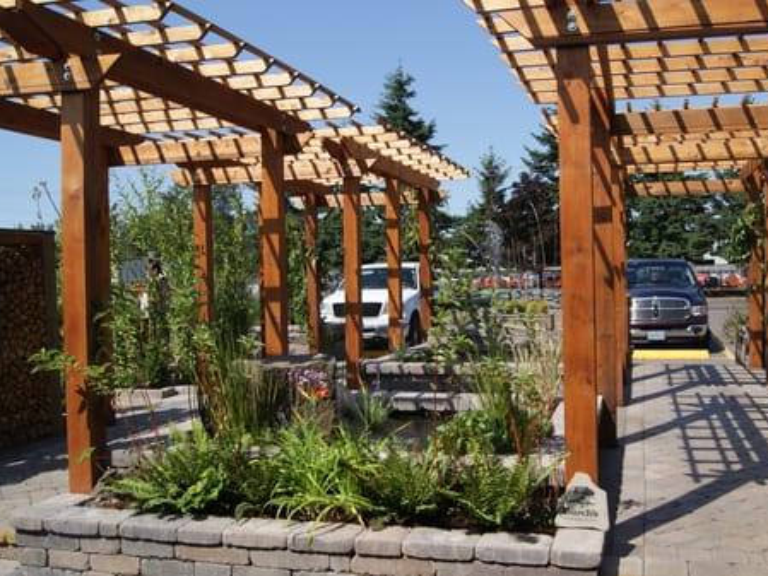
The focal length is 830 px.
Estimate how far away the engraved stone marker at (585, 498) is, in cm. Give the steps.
Opposite edges: (582, 472), (582, 529)
Real size across the view ≈ 28.7 cm
Apparent size = 529 - 472 = 57 px
Depth = focal length × real size / apparent size = 830 × 28.7 / 57 = 417.9 cm
